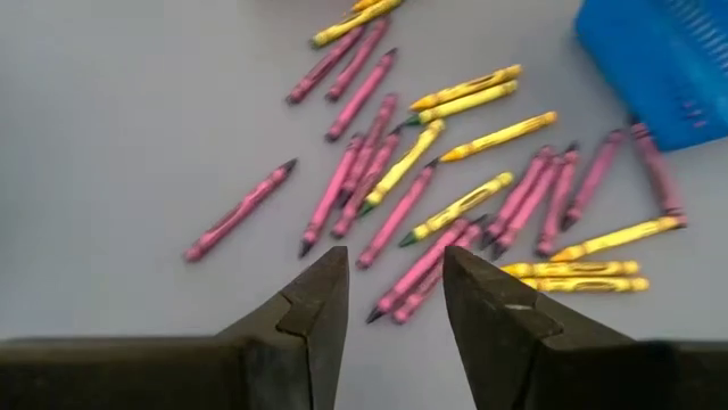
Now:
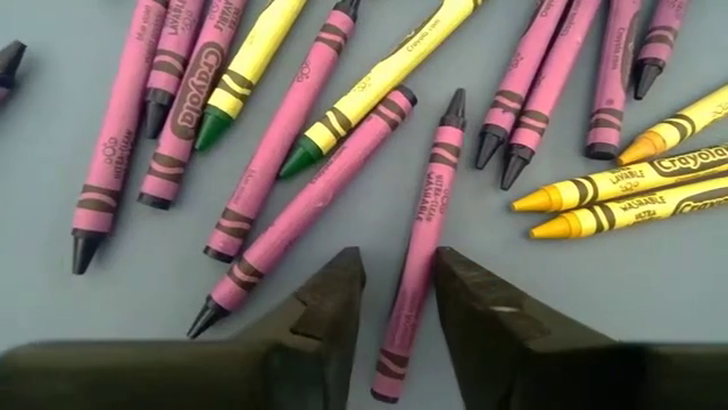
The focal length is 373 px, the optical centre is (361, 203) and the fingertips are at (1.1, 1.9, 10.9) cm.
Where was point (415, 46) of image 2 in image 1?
[469, 200]
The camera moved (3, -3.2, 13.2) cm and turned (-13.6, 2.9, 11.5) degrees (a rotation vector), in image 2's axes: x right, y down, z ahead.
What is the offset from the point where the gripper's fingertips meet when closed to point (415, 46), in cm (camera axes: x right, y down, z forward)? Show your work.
Same point in image 1: (469, 200)
Lens distortion: too large to triangulate
Depth ≈ 10.9 cm
Right of the camera = (x - centre x) · depth / focal length = (415 - 361) · 10.9 / 373 = 1.6 cm
Down from the camera = (y - centre y) · depth / focal length = (46 - 203) · 10.9 / 373 = -4.6 cm
From the fingertips = (right, down, depth) - fingertips = (1.6, -4.6, 10.9) - (1.1, 1.9, 10.9) = (0.5, -6.5, 0.0) cm
Between the fingers? no
